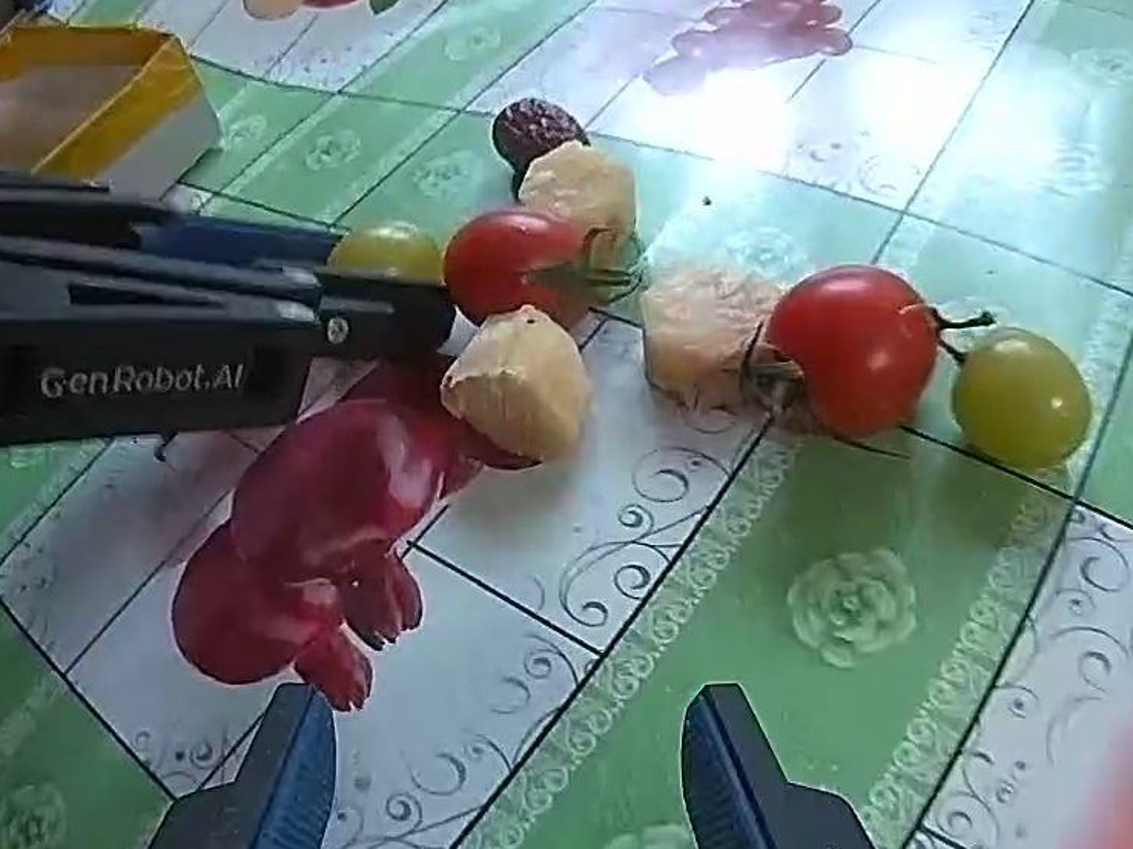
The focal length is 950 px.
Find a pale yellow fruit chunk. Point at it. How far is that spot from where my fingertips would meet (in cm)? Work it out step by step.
Where the fingertips would meet: pixel (500, 732), depth: about 12.9 cm
Pale yellow fruit chunk: pixel (515, 383), depth: about 17.6 cm
Forward = object depth - fingertip depth = 17.6 - 12.9 = 4.7 cm
Right of the fingertips: about 0.3 cm
Down from the fingertips: about -5.3 cm
Straight-line distance = sqrt(forward^2 + right^2 + down^2) = sqrt(4.7^2 + 0.3^2 + (-5.3)^2) = 7.1 cm
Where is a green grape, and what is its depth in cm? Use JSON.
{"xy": [1018, 389], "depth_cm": 14.7}
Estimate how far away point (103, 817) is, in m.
0.166
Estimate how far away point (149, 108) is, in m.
0.278
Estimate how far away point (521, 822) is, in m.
0.146
